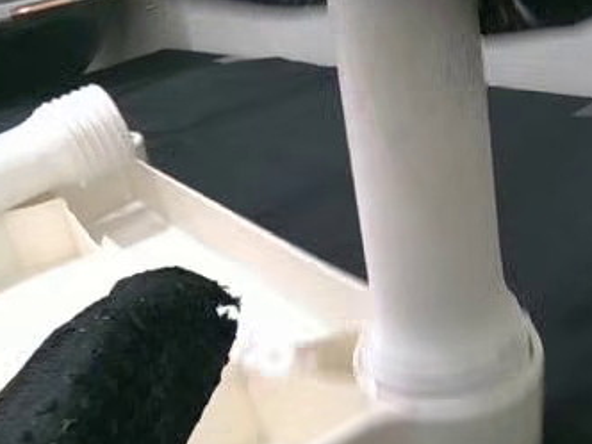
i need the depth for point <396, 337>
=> 197 mm
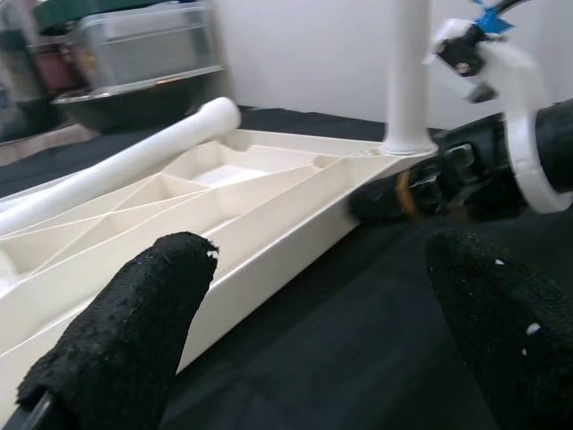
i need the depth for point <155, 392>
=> 71 mm
